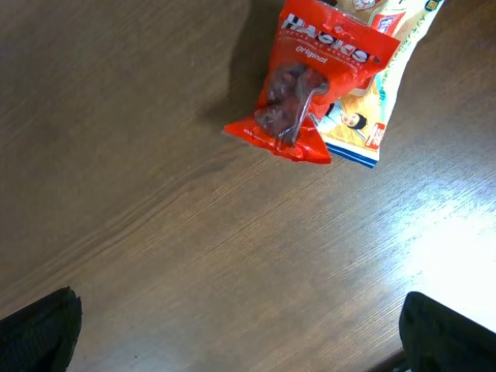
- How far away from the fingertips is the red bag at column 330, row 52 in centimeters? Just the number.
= 27.6
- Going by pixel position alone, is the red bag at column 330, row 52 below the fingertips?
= no
